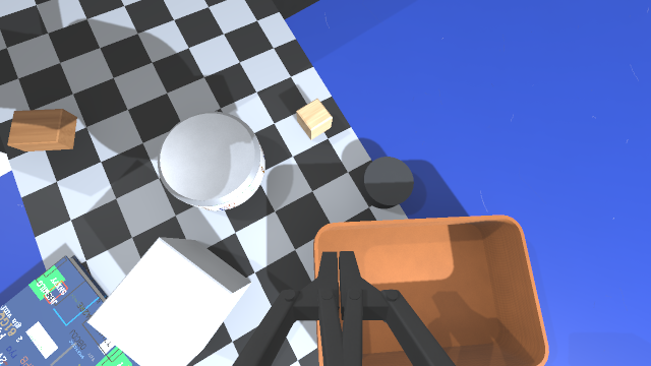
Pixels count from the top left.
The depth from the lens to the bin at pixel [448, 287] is 243mm.
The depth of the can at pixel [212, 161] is 224mm.
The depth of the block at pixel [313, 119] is 250mm.
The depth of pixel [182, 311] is 171mm.
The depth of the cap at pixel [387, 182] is 243mm.
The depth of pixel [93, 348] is 209mm.
